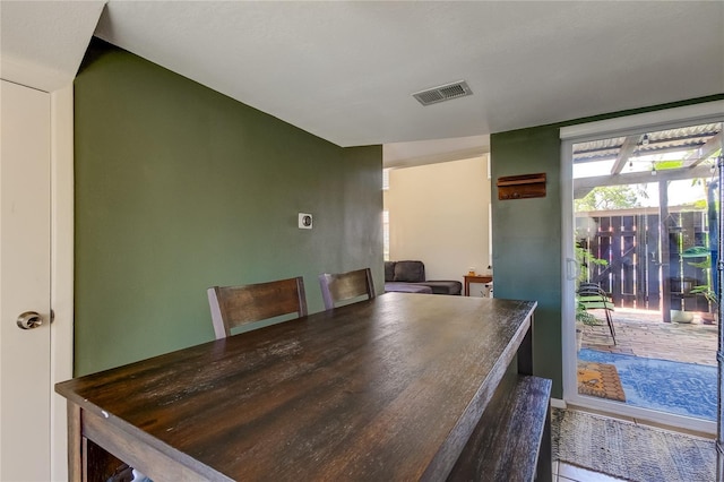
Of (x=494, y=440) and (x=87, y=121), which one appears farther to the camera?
(x=87, y=121)

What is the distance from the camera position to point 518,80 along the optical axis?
1.88m

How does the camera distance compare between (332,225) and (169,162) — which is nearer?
(169,162)

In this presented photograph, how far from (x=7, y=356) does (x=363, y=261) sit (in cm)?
265

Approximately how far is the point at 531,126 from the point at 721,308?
1.75m

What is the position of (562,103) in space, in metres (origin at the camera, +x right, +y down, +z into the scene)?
(1.33, -0.91, 2.21)

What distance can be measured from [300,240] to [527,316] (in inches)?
68.9

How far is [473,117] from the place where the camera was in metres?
2.43

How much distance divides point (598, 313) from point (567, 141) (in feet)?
4.49

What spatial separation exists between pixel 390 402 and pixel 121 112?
1.81 m

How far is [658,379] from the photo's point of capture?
2.44 meters

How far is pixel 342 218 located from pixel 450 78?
1685 millimetres

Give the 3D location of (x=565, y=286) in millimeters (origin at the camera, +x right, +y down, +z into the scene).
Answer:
(1602, 361, 2639)

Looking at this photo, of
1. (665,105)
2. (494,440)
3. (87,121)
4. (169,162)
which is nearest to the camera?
(494,440)

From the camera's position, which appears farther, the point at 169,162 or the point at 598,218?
the point at 598,218

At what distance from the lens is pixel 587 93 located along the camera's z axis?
206 centimetres

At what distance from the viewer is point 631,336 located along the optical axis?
2.52m

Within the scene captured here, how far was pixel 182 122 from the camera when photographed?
74.9 inches

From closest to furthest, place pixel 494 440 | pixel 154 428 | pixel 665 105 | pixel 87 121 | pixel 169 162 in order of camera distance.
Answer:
pixel 154 428
pixel 494 440
pixel 87 121
pixel 169 162
pixel 665 105

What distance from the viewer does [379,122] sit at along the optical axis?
8.29 feet

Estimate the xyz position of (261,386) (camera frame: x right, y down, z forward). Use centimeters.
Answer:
(-24, 35, 81)

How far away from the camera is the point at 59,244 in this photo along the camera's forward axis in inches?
54.7

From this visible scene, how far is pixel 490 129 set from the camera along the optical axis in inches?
107
